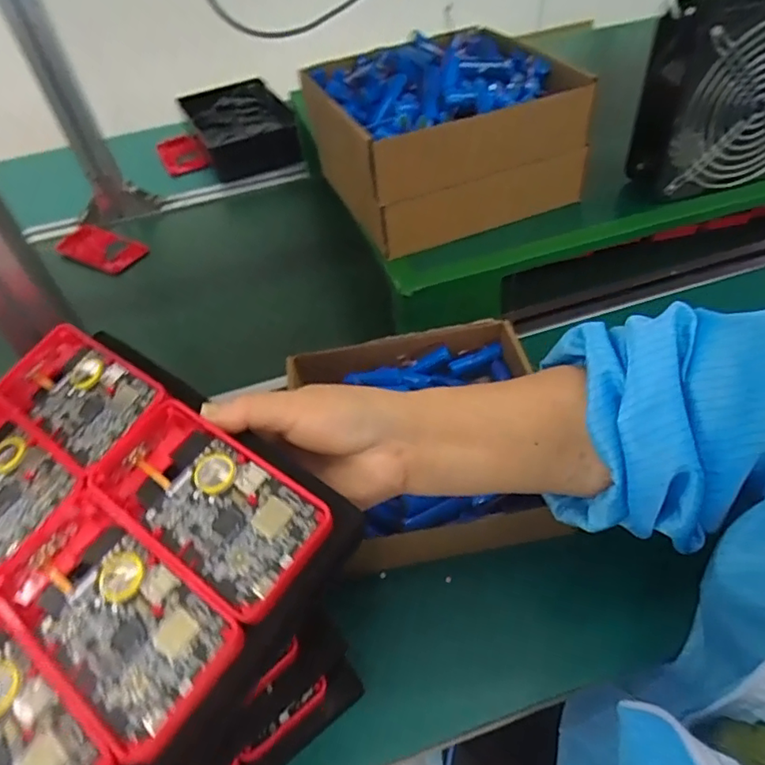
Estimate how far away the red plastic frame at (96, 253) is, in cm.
76.9
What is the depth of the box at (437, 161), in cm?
52.6
